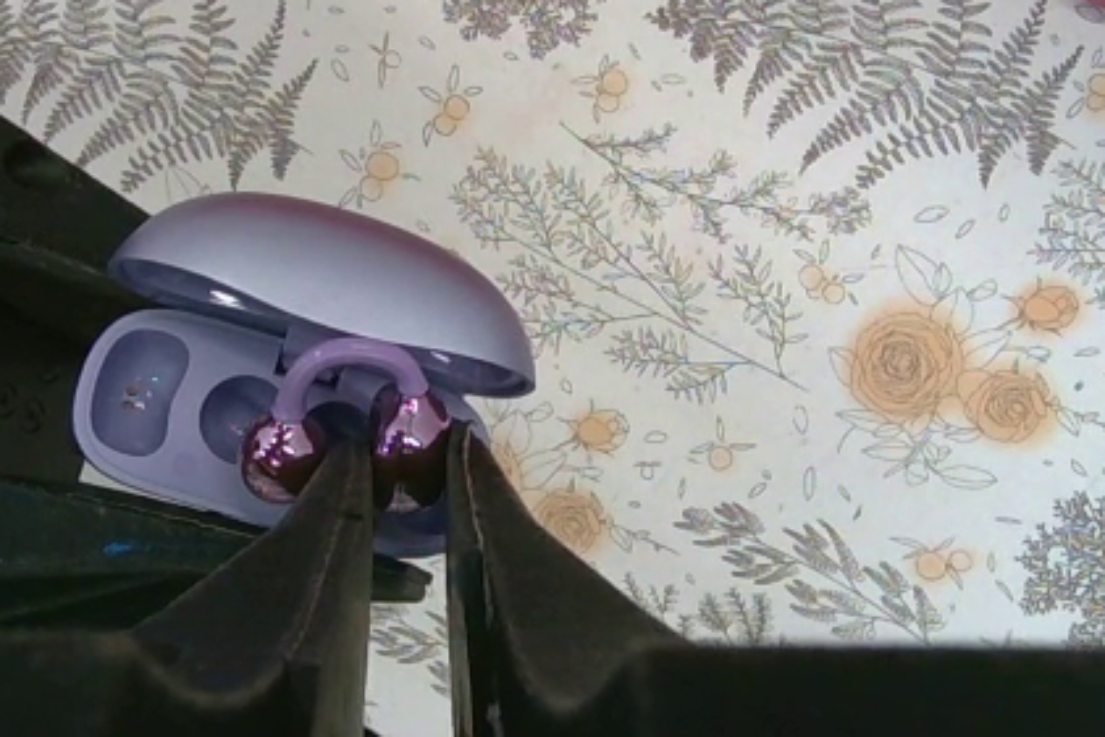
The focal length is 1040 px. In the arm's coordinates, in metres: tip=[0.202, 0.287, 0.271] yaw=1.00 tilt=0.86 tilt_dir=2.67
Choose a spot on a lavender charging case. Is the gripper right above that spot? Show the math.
Lavender charging case: at (253, 276)
Where the gripper would land: (411, 461)
Gap right in the image ~ -0.020 m
Gap up in the image ~ 0.027 m
Image right, in the arm's axes = (cos(yaw), sin(yaw)) = (cos(1.00), sin(1.00)) = (0.540, 0.841)
Image up, in the arm's axes = (-sin(yaw), cos(yaw)) = (-0.841, 0.540)
Move = gap right * image right + gap up * image up = -0.020 * (0.540, 0.841) + 0.027 * (-0.841, 0.540) = (-0.034, -0.002) m
New position = tip + move = (0.202, 0.287) + (-0.034, -0.002) = (0.168, 0.285) m
Distance to move = sqrt((-0.034)**2 + (-0.002)**2) = 0.034 m
Lined up (within 0.02 m)? 0.034 >= 0.02, so no
